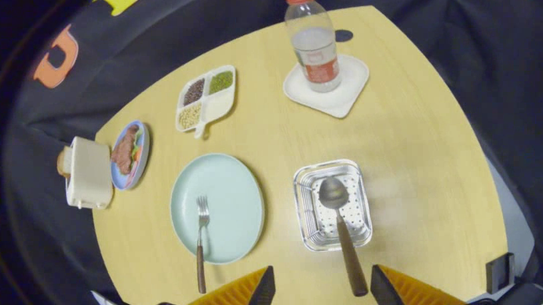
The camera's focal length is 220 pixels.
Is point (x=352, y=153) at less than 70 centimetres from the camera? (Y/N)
Y

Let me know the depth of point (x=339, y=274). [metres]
0.247 metres

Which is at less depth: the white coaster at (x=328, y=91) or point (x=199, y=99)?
the white coaster at (x=328, y=91)

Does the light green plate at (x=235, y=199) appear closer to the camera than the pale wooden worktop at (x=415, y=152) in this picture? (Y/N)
N

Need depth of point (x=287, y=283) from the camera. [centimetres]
27.1 centimetres

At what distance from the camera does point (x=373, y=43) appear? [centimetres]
36.9 centimetres

